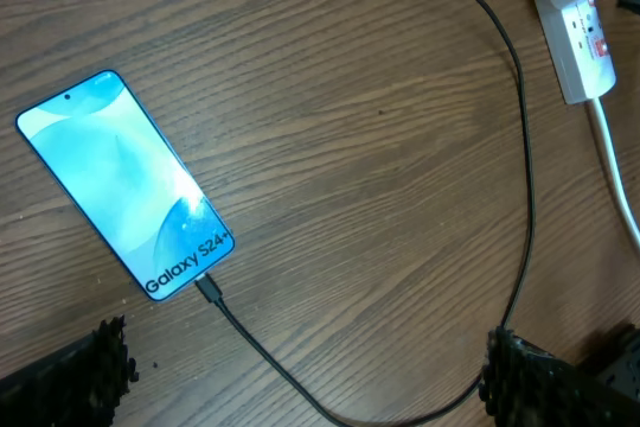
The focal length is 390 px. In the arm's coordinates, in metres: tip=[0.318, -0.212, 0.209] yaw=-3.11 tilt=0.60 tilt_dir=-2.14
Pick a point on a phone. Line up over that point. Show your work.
Phone: pixel (89, 129)
Where the gripper would land: (209, 266)
Offset right in the image ~ -0.082 m
Offset up in the image ~ 0.096 m
Image right, in the arm's axes = (cos(yaw), sin(yaw)) = (cos(-3.11), sin(-3.11)) = (-1.000, -0.032)
Image up, in the arm's axes = (-sin(yaw), cos(yaw)) = (0.032, -1.000)
Move = offset right * image right + offset up * image up = -0.082 * (-1.000, -0.032) + 0.096 * (0.032, -1.000) = (0.085, -0.093) m
Target = tip + move = (0.318, -0.212) + (0.085, -0.093) = (0.403, -0.305) m
Distance to move = sqrt(0.085**2 + (-0.093)**2) = 0.126 m
Lined up already (within 0.02 m)? 0.126 >= 0.02, so no
